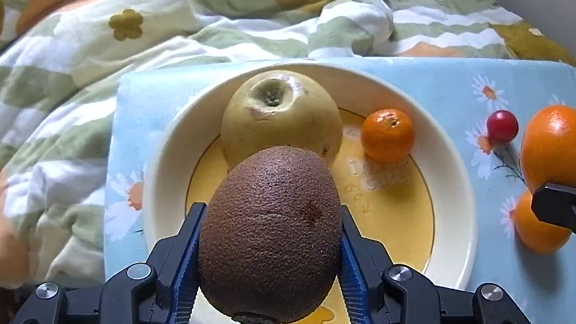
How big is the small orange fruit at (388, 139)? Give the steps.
True size: about 3.5 cm
Endpoints: (380, 110), (395, 162)
Size in the image = sqrt((395 - 380)^2 + (162 - 110)^2) = 54 px
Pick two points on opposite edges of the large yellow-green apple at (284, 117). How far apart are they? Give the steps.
True size: about 6.4 cm
Endpoints: (222, 120), (339, 115)
Size in the image = sqrt((339 - 222)^2 + (120 - 115)^2) = 117 px
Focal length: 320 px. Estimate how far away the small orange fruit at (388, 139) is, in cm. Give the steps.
Depth = focal length * true size / size in the image = 320 * 3.5 / 54 = 20.7 cm
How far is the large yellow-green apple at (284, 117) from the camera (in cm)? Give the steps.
Depth = focal length * true size / size in the image = 320 * 6.4 / 117 = 17.5 cm
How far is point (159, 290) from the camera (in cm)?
7.3
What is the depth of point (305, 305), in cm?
8.7
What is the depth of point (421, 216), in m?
0.19
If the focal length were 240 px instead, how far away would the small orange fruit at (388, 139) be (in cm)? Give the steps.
Depth = focal length * true size / size in the image = 240 * 3.5 / 54 = 15.6 cm
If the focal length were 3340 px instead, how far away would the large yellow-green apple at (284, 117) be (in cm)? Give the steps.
Depth = focal length * true size / size in the image = 3340 * 6.4 / 117 = 182.7 cm
